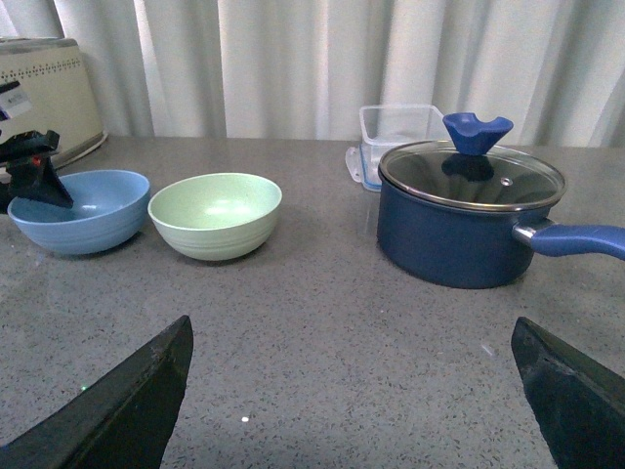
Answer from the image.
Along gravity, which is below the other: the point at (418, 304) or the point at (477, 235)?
The point at (418, 304) is lower.
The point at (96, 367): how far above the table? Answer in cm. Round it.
Its height is 0 cm.
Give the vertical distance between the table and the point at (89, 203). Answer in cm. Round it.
Its height is 2 cm.
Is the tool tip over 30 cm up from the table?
no
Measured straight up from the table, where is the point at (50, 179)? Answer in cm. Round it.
Its height is 7 cm.
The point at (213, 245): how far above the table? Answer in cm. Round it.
It's 4 cm up.
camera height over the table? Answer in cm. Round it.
It's 23 cm up.
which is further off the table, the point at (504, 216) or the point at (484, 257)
The point at (504, 216) is higher.
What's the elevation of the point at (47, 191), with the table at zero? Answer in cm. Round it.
It's 6 cm up.
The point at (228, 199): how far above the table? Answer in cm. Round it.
Its height is 3 cm.
